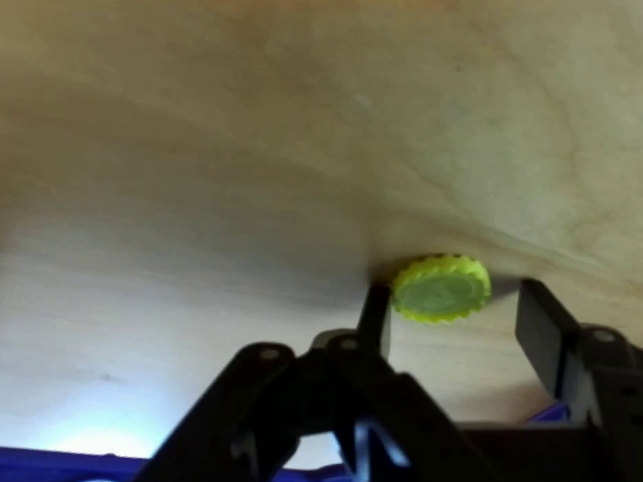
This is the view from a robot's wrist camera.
Report the depth value at the round yellow plastic disc. I need it in cm.
Answer:
15.4 cm, roughly.
What would you say the width of the round yellow plastic disc is? I need it in cm.
Answer:
The round yellow plastic disc: about 3.1 cm.
